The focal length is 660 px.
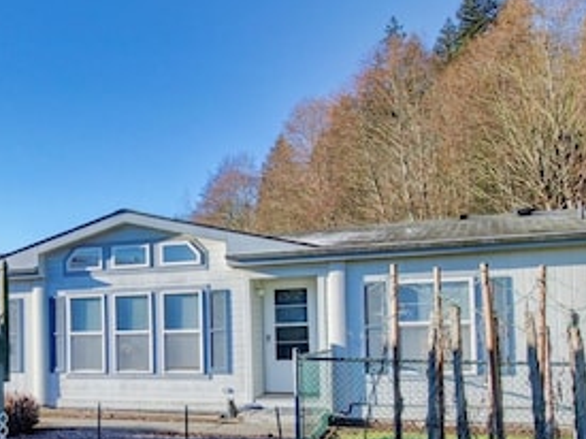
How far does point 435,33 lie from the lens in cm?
3052

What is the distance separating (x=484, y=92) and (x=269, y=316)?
13416mm

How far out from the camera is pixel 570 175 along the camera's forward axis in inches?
826

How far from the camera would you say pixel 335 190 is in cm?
2457

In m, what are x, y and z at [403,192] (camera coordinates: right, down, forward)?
(3.47, -0.76, 23.10)

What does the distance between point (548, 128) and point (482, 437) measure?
13.5 meters

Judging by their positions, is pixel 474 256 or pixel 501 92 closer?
pixel 474 256

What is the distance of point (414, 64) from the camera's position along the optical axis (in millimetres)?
25063

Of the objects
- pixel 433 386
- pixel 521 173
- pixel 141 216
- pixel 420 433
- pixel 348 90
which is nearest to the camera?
pixel 433 386

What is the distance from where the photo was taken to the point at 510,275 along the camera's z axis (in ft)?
35.5

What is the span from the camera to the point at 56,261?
12.7 m

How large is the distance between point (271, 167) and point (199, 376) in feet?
54.7

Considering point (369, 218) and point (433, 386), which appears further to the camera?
point (369, 218)

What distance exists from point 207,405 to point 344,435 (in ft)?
10.0

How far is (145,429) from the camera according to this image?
401 inches

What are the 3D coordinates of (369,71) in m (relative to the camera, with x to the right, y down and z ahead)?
(2.51, -5.11, 25.34)

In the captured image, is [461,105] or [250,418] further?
[461,105]

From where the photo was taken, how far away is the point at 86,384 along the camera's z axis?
12122 mm

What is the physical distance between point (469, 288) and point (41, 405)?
814 centimetres

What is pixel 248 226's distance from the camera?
91.0ft

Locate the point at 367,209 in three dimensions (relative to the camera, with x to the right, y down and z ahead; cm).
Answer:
(241, -23, 2387)

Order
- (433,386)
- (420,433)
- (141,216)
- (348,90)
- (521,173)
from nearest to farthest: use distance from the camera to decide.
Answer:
(433,386), (420,433), (141,216), (521,173), (348,90)

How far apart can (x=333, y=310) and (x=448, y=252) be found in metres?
1.98
